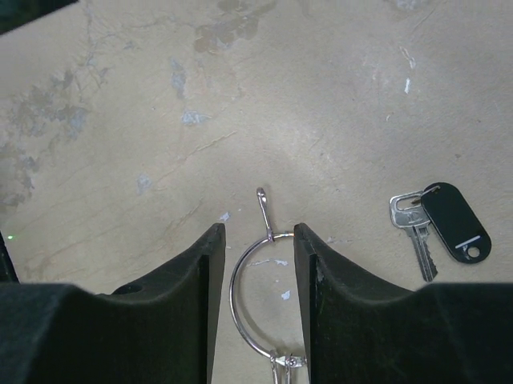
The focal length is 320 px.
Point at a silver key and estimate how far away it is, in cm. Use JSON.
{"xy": [412, 219], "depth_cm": 18.8}
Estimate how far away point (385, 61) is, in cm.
20.4
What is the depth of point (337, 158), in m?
0.21
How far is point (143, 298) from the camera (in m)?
0.06
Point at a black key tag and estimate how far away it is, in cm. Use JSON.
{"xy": [467, 242], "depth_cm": 17.5}
